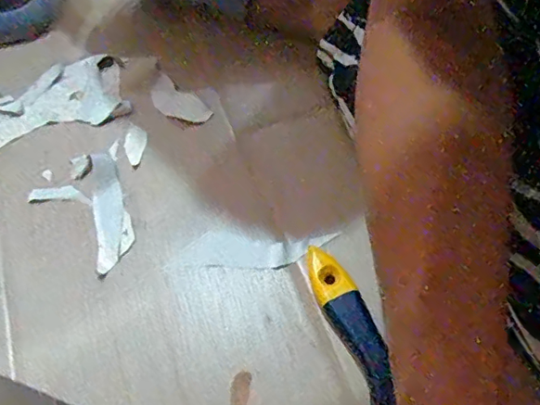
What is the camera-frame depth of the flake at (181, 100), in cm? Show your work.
Edge pixels: (153, 86), (207, 121)
Physical span across the line of sight ≈ 5.7 cm
Apparent span = √((207 − 153)² + (121 − 86)²) = 64 px
Focal length ≈ 520 px
Distance from the camera = focal length × physical span ÷ apparent span = 520 × 5.7 ÷ 64 = 46.3 cm
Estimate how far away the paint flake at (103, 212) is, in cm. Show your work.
Edge pixels: (32, 189), (110, 270)
Physical span across the line of sight ≈ 8.8 cm
Apparent span = √((110 − 32)² + (270 − 189)²) = 112 px
Distance from the camera = focal length × physical span ÷ apparent span = 520 × 8.8 ÷ 112 = 40.9 cm
